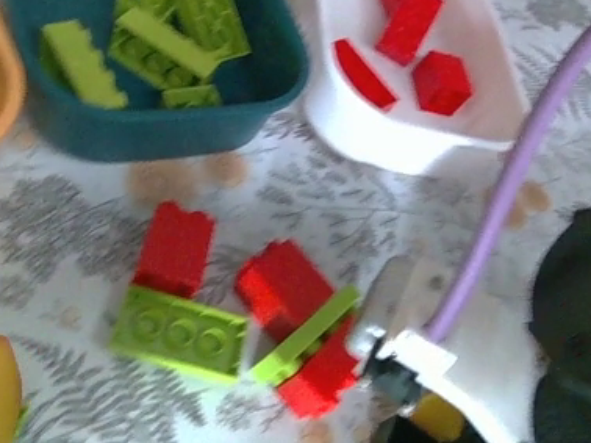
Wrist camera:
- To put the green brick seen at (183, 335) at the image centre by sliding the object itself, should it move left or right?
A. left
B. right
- B
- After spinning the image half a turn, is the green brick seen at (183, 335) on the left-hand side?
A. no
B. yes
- A
